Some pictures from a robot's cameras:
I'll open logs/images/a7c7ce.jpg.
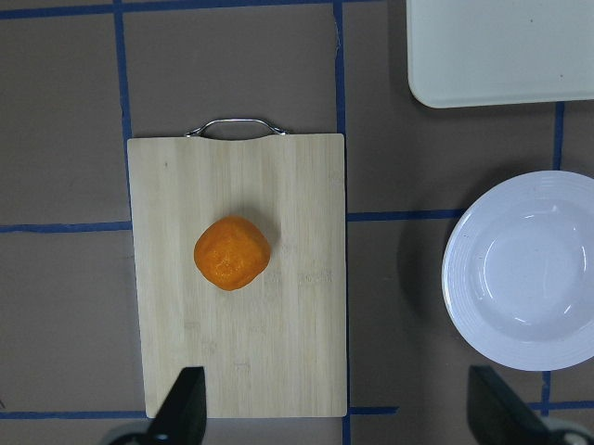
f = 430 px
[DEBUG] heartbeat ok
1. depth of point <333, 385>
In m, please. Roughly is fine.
approx. 0.51m
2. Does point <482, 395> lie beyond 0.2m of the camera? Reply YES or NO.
NO
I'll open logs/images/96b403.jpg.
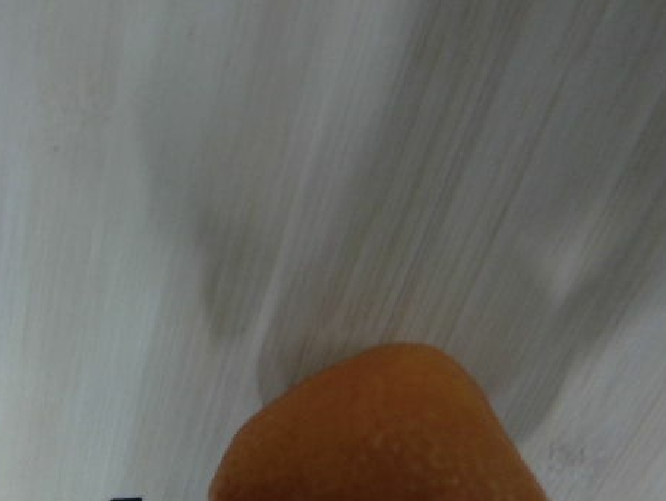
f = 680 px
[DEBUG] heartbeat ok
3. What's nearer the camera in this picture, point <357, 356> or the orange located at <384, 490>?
the orange located at <384, 490>
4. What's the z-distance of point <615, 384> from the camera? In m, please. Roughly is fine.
approx. 0.19m
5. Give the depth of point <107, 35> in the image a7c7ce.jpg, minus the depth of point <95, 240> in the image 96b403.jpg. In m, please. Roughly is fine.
0.32m
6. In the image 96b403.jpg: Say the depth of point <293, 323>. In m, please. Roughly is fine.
approx. 0.17m
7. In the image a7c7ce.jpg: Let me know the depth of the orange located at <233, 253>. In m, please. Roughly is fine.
approx. 0.42m
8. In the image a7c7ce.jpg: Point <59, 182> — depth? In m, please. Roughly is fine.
approx. 0.50m
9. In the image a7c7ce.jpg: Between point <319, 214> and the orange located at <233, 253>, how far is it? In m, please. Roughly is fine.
approx. 0.12m
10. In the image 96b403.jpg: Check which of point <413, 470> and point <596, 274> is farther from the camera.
point <596, 274>
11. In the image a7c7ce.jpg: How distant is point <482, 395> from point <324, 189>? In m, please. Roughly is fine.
approx. 0.36m
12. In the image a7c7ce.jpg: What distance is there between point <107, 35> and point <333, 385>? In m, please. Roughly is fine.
approx. 0.48m
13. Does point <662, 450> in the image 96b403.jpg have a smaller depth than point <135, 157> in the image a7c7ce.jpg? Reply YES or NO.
YES
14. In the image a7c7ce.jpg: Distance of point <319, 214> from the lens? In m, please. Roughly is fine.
approx. 0.49m
